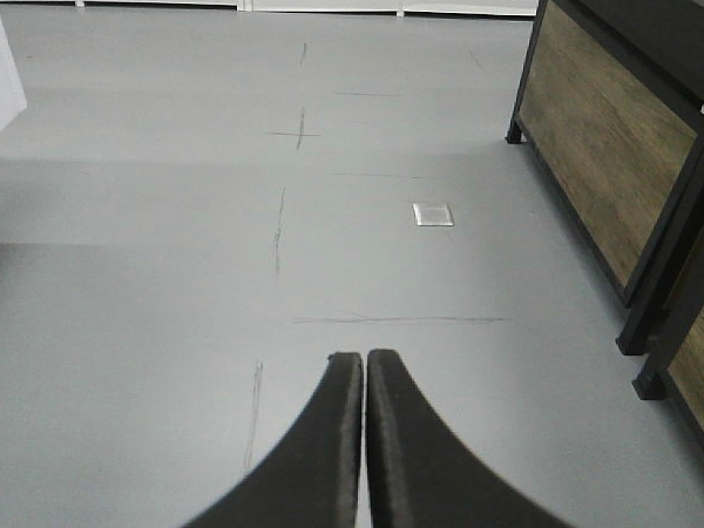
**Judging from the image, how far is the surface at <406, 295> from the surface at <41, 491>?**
89.3 cm

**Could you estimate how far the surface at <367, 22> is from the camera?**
334.7 cm

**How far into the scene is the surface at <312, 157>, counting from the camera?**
208.3 cm

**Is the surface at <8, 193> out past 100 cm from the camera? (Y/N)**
Y

